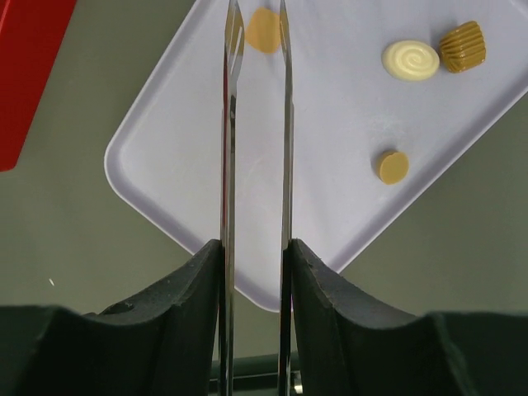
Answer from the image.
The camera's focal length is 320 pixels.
Query: If you were moving the tan chocolate @ (463, 47) instead, would you move it left or right, as the camera sees it, to put it dead centre?
Result: left
Query: Is nudging the tan chocolate @ (463, 47) to the right in the camera frame the way to close the gap between it and the gripper?
Result: no
